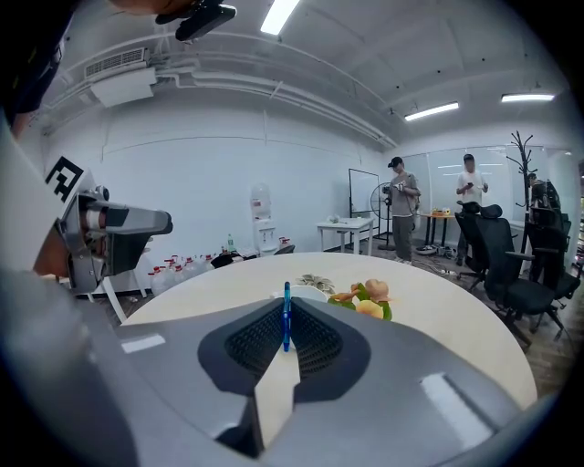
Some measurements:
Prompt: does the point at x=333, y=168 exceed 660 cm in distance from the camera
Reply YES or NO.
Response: NO

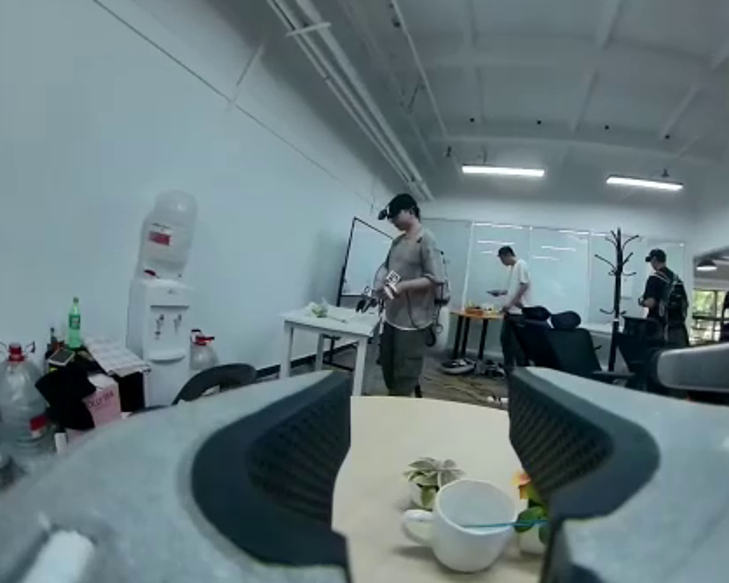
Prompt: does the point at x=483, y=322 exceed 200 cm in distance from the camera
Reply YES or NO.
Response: YES

